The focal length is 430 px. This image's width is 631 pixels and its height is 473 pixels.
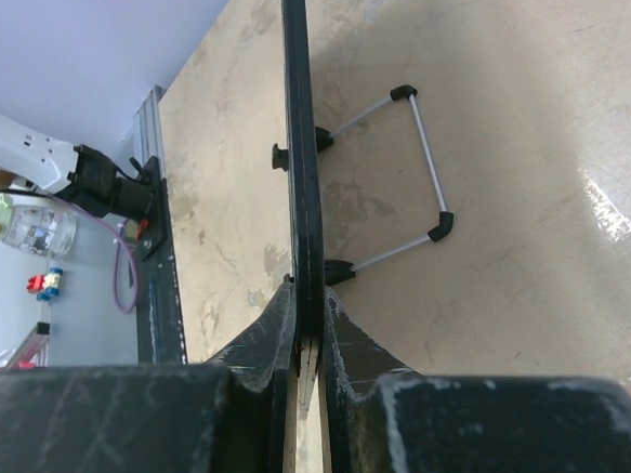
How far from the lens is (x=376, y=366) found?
0.080m

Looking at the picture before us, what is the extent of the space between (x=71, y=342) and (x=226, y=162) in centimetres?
53.4

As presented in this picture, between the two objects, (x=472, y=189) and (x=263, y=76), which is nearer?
(x=472, y=189)

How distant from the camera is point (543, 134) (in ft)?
0.978

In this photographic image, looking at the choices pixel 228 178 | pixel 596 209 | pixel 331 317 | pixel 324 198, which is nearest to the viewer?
pixel 331 317

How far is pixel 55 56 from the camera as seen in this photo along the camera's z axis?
77.9 cm

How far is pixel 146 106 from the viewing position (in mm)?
887

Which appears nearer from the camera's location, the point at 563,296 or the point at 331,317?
the point at 331,317

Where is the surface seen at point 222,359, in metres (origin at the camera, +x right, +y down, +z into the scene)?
(-0.018, 0.024, 0.084)

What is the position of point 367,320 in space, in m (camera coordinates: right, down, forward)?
(0.044, 0.072, 0.362)

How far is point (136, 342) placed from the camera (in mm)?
638

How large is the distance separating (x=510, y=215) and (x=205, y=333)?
0.382 metres

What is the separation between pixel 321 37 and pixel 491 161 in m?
0.297

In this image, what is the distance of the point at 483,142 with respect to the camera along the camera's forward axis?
0.329 m

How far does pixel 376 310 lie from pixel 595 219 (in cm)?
17.2

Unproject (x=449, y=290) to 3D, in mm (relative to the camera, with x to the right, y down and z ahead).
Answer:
(100, 40, 317)

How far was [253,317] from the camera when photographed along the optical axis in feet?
1.539

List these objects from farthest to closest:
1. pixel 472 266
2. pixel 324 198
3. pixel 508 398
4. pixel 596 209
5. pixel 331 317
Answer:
pixel 324 198 → pixel 472 266 → pixel 596 209 → pixel 331 317 → pixel 508 398

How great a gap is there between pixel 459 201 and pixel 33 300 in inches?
45.63

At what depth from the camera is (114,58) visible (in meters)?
0.810

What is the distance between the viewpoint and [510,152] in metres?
0.311

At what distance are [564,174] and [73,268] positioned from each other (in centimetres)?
97.8

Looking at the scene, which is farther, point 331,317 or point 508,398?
point 331,317
